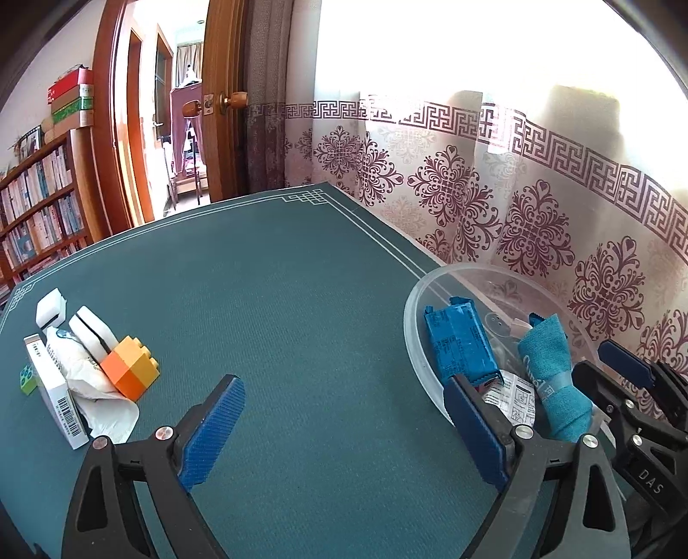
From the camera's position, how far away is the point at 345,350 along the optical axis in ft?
0.725

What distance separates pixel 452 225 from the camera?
43.2 cm

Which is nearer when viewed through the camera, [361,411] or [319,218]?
[361,411]

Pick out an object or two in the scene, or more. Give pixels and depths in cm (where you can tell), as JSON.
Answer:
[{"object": "bowl", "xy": [419, 344]}, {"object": "bookshelf", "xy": [39, 207]}, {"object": "small green block", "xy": [27, 379]}, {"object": "patterned curtain", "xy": [516, 207]}, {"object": "wooden door", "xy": [224, 108], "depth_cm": 51.4}, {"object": "green table mat", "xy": [280, 301], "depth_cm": 25.8}]

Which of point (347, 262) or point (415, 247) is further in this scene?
point (415, 247)

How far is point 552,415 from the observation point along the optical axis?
13.8cm

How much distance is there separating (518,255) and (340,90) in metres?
0.547

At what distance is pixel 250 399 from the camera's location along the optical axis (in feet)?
0.587

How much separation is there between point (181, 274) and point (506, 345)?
0.376 meters

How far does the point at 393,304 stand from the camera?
0.878 ft

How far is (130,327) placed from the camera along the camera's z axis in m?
0.211

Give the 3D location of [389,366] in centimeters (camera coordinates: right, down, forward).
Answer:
(3.6, 5.3, 21.1)

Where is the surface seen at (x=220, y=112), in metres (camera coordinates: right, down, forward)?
(-0.335, -0.505, 0.512)

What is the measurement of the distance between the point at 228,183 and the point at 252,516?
80.2 centimetres

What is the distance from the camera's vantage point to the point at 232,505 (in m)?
0.119

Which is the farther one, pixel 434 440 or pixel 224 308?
pixel 224 308

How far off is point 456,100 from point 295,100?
55.6 cm

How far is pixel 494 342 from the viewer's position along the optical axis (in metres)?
0.235
